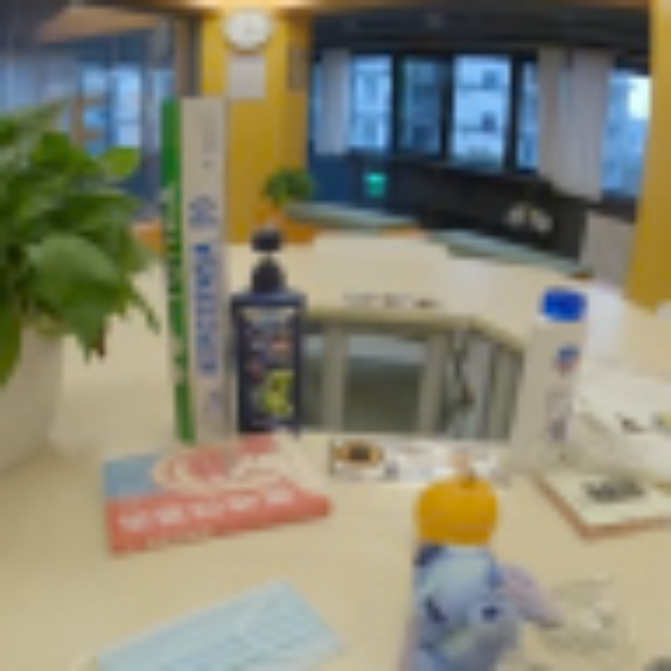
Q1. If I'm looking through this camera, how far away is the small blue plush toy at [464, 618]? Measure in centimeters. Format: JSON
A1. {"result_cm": 34.8}

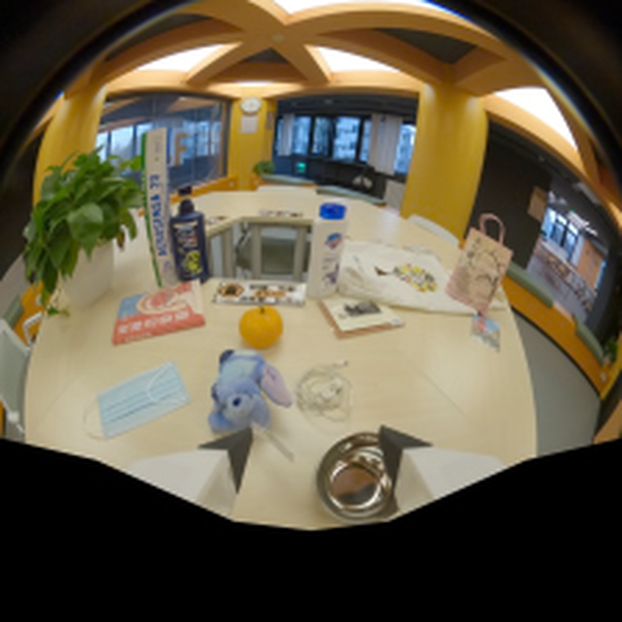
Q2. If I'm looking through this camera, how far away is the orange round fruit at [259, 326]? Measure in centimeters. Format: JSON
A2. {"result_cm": 36.8}

